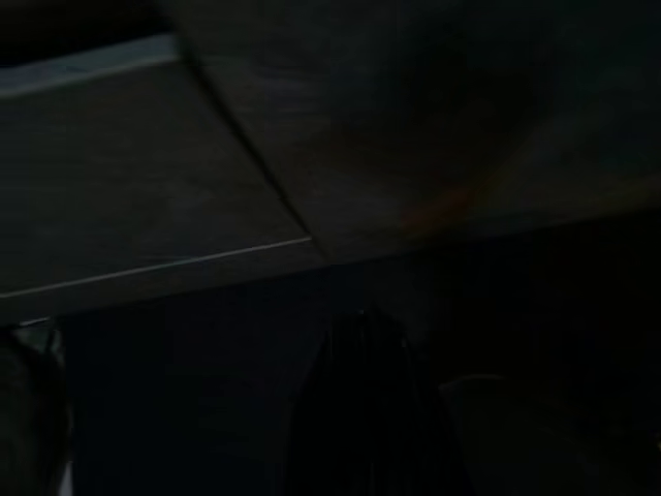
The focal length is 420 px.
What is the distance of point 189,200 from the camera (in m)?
0.188

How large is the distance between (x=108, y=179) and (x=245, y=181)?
5.1 cm

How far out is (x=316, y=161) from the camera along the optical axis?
16.7cm

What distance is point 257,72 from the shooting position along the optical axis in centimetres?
10.5

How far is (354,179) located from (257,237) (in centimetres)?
11.3

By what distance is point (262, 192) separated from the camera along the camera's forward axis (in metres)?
0.194

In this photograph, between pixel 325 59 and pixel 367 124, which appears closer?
pixel 325 59

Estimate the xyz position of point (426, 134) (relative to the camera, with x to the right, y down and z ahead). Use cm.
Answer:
(3.5, -4.3, 15.7)

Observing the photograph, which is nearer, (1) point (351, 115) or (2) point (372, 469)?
(2) point (372, 469)

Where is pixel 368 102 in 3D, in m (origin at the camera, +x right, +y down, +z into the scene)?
(0.010, -0.045, 0.126)

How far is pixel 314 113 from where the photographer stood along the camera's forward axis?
12.8 cm

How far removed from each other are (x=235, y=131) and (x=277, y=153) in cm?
2.3

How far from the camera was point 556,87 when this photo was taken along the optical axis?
13.6 centimetres

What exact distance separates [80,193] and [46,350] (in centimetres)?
52.1

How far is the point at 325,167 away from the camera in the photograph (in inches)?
6.95

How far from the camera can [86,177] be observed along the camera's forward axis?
0.478 ft

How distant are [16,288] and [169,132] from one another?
0.934 ft

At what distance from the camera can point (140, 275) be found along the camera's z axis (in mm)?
358

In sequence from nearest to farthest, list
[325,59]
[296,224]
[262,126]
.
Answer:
[325,59]
[262,126]
[296,224]

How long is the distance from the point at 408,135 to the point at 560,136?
7.9 centimetres

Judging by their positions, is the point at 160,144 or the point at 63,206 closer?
the point at 160,144

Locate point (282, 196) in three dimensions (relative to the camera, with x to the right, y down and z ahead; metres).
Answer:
(-0.025, -0.026, 0.206)

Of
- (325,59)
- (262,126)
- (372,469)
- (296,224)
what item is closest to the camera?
(372,469)
